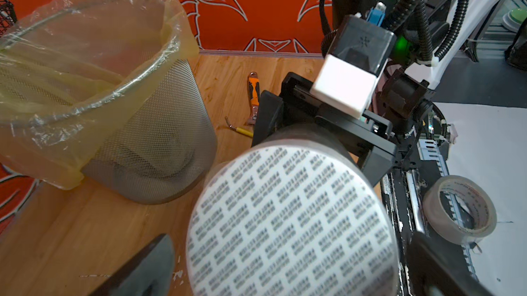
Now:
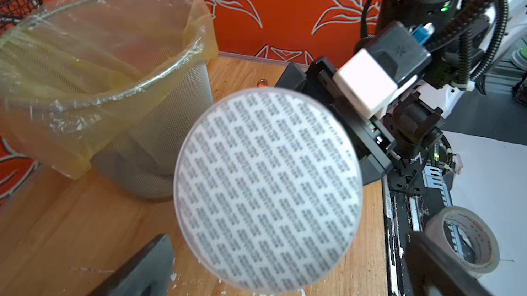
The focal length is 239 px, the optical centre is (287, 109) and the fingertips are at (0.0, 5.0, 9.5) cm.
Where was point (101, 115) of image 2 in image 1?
[83, 124]
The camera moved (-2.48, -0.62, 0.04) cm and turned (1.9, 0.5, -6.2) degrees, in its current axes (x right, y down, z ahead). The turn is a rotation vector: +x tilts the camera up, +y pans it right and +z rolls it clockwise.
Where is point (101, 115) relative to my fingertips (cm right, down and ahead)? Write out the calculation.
Match in image 1: (83, 124)
Lens distortion: small
Without the rotation = (83, 124) rotated by (-1.9, -0.5, 6.2) degrees = (78, 110)
Shift in x = 78 - 101 = -23 px
Pixels from centre = 78 - 287 = -209 px
Depth = (focal length * move right - pixels from centre * move ahead) / shift = (239 * (-2.48) - (-209) * 0.04) / (-23) = (-592.72 - (-8.36)) / (-23) = -584.36 / (-23) = 25.4 cm
Right of the camera = (x - centre x) * depth / focal length = (101 - 287) * 25.4 / 239 = -19.8 cm
Down from the camera = (y - centre y) * depth / focal length = (115 - 109) * 25.4 / 239 = 0.6 cm
Offset = (right, down, depth) - fingertips = (-19.8, 0.6, 25.4) - (0.0, 5.0, 9.5) = (-19.8, -4.4, 15.9) cm
Would the fingertips close on that exact spot? no
